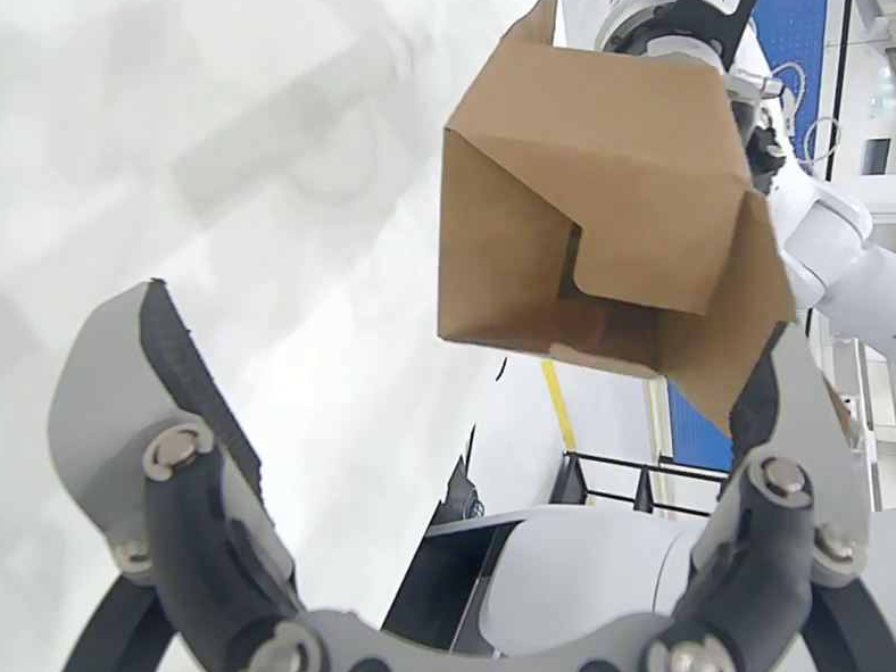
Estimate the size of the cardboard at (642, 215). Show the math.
Actual size ≈ 9.1 cm
Edge pixels: (443, 148), (780, 261)
Size in the image = √((780 - 443)² + (261 - 148)²) = 355 px
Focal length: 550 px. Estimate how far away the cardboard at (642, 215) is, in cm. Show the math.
Depth = focal length × actual size / size in the image = 550 × 9.1 / 355 = 14.1 cm
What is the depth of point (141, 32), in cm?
19.8
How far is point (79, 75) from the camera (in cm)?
18.0
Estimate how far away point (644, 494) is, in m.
2.403
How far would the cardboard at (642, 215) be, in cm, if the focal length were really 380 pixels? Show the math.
Depth = focal length × actual size / size in the image = 380 × 9.1 / 355 = 9.7 cm
